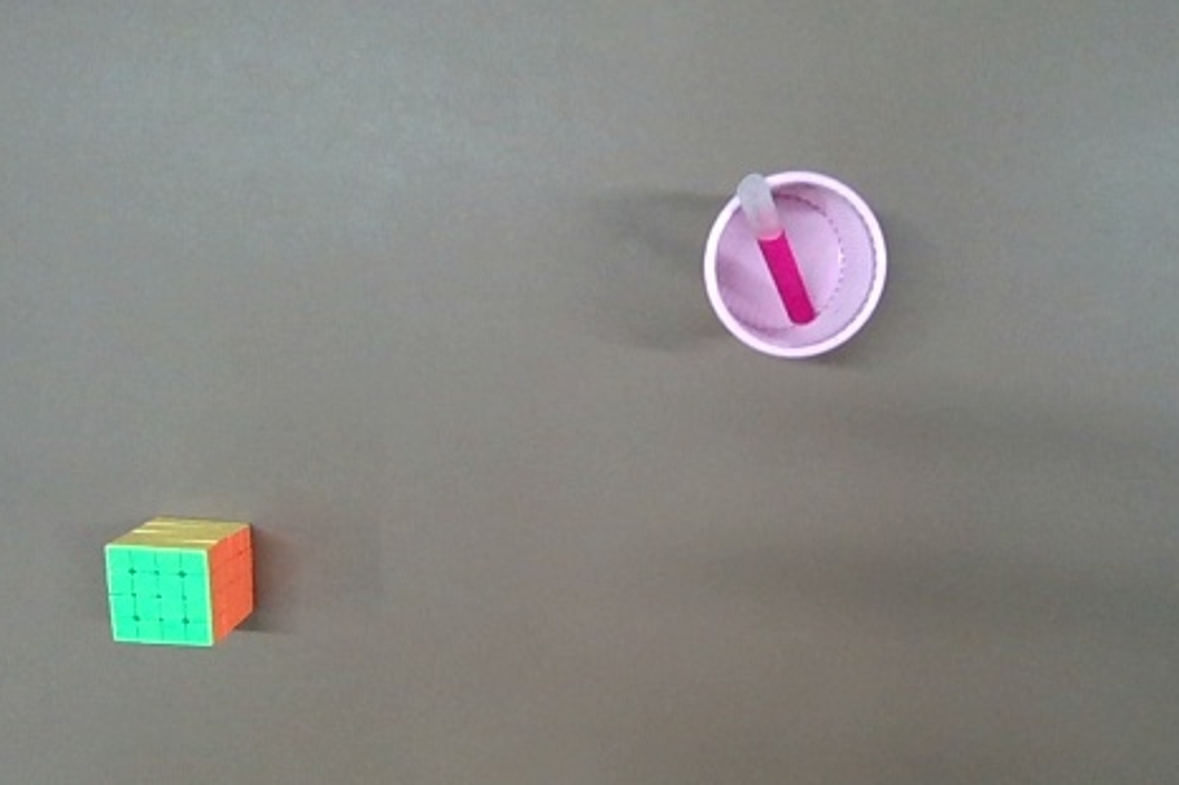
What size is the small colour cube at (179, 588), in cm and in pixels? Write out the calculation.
Physical size: about 7.7 cm
Opposite edges: (179, 518), (179, 644)
Apparent size = 644 - 518 = 126 px
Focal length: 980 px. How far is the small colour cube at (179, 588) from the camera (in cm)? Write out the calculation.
Depth = focal length * physical size / apparent size = 980 * 7.7 / 126 = 59.9 cm
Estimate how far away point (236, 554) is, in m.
0.59
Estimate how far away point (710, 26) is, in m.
0.54
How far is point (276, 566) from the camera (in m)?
0.61
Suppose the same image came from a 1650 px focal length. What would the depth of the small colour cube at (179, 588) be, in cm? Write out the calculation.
Depth = focal length * physical size / apparent size = 1650 * 7.7 / 126 = 100.8 cm
